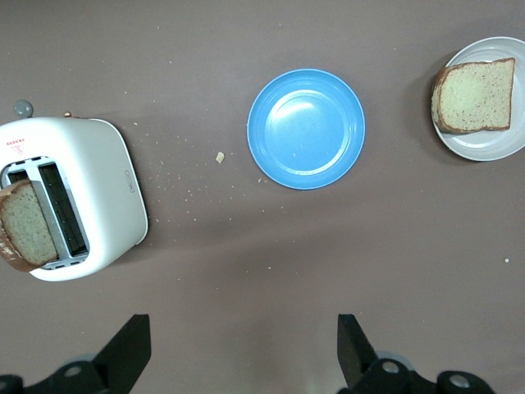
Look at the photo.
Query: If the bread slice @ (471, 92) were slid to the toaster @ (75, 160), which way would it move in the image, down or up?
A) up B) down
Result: B
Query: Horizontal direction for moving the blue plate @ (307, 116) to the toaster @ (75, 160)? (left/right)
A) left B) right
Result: A
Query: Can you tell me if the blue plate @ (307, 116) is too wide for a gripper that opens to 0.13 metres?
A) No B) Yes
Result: B
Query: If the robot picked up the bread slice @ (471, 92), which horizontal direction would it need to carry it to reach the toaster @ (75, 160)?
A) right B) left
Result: B
